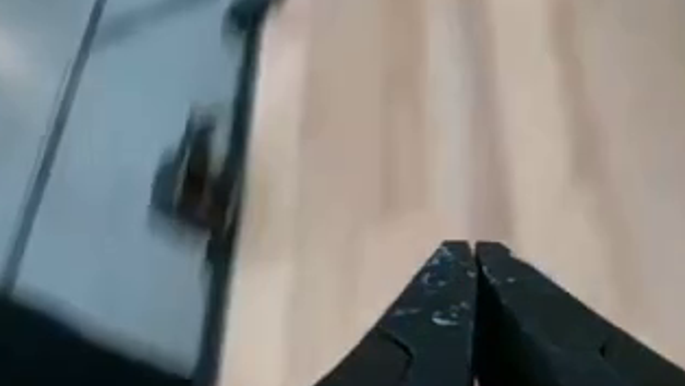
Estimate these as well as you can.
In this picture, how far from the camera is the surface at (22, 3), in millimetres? approximately 3188 mm
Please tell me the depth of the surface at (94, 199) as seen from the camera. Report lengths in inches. approximately 82.8 in
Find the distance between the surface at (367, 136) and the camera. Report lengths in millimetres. approximately 443 mm
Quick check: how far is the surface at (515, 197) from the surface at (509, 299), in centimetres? approximately 28.7 cm
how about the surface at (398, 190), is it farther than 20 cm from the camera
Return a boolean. true
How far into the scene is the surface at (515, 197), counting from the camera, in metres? approximately 0.361 m
